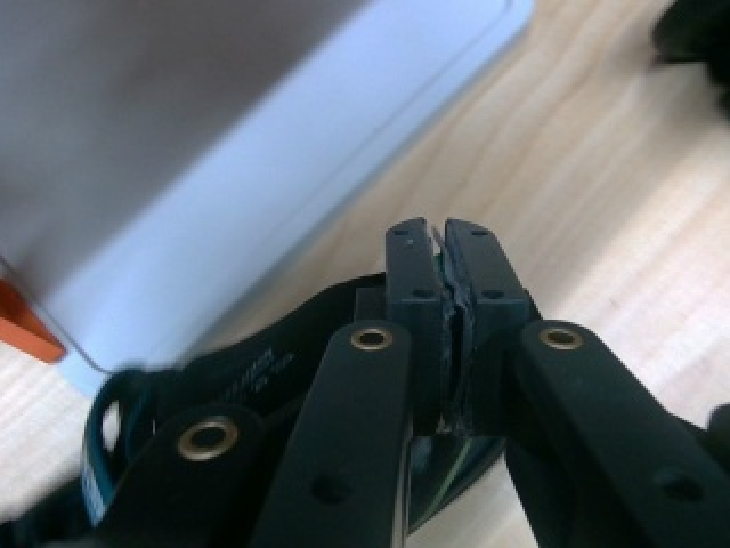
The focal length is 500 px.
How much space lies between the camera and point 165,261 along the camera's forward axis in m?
0.198

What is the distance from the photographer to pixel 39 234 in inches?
8.11

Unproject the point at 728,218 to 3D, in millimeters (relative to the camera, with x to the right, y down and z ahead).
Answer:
(144, -22, 185)

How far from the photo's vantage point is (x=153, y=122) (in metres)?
0.212

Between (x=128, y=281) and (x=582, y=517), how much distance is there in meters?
0.185

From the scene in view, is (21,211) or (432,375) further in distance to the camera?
(21,211)

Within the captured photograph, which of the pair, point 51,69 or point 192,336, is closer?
point 192,336

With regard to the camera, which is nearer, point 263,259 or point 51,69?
point 263,259

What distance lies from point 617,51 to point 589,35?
0.014m

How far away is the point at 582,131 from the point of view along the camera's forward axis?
0.199 meters

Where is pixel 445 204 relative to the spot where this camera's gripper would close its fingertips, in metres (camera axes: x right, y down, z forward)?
(0.020, -0.023, 0.090)

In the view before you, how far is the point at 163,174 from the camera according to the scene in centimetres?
20.7

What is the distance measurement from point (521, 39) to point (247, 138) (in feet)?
0.411

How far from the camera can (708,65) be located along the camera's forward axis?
0.647 feet

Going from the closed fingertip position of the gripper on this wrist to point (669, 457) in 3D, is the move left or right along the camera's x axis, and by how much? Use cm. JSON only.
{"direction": "right", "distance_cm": 2.1}

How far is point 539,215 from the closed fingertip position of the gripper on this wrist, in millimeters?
104

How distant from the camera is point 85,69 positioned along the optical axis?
221mm

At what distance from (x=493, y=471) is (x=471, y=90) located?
0.152 meters

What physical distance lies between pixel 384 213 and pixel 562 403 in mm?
144

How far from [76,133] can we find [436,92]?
0.495 feet

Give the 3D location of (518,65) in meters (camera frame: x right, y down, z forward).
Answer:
(0.067, -0.090, 0.209)

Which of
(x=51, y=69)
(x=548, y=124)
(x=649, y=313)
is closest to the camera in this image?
(x=649, y=313)

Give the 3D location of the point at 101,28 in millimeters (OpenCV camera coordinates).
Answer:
(-115, -108, 225)

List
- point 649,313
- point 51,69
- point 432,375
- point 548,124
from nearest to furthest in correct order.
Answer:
point 432,375
point 649,313
point 548,124
point 51,69

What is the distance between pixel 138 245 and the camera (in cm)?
20.1

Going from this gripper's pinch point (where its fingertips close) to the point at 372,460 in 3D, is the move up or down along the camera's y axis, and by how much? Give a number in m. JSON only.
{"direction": "down", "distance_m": 0.026}

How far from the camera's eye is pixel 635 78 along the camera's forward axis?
202 millimetres
